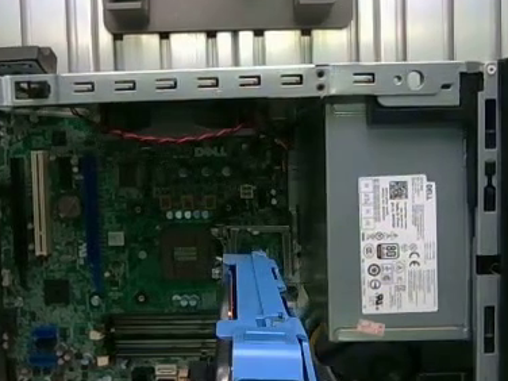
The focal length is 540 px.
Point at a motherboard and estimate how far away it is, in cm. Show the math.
Location: (154, 241)
Edge pixels: (2, 254), (294, 246)
Size in the image = √((294 − 2)² + (254 − 246)²) = 292 px
True size ≈ 24.5 cm
Distance = focal length × true size ÷ size in the image = 540 × 24.5 ÷ 292 = 45.3 cm
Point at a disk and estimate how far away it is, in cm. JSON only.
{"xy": [265, 368], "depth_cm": 12.4}
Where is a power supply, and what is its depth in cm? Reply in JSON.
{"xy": [400, 241], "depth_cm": 29.9}
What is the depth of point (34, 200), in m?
0.436
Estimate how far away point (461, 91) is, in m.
0.283
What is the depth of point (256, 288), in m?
0.198
